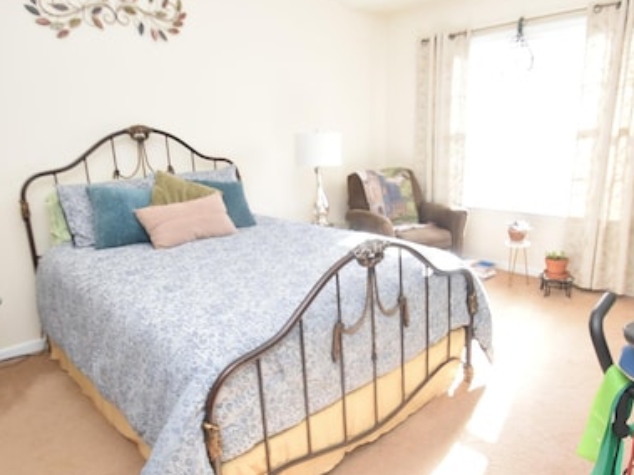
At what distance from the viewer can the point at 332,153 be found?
338 cm

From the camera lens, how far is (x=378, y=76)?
441cm

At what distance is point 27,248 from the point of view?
269cm

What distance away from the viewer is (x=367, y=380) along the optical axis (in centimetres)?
172

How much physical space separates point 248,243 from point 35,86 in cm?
156

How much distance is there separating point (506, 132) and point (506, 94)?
0.33 meters

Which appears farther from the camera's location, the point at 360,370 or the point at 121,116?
the point at 121,116

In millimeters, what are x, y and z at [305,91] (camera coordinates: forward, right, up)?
(3831, -99, 1330)

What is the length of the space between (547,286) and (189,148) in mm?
2954

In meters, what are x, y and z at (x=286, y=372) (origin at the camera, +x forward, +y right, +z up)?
(1.43, -0.09, -0.43)

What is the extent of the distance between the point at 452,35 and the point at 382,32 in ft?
2.86

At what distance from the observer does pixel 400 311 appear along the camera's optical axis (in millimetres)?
1782

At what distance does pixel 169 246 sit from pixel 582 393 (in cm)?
228

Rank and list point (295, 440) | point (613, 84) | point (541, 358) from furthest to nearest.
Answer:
point (613, 84) > point (541, 358) > point (295, 440)

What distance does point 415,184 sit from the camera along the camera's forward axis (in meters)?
4.10

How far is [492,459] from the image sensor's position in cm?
176

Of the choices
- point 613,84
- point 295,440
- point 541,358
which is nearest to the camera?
point 295,440

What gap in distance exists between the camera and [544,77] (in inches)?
134

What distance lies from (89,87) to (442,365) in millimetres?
2648

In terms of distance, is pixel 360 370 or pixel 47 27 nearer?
pixel 360 370

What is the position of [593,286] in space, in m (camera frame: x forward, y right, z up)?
(3.33, 2.16, -0.37)

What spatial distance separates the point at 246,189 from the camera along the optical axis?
3.63 m

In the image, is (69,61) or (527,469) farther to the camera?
(69,61)
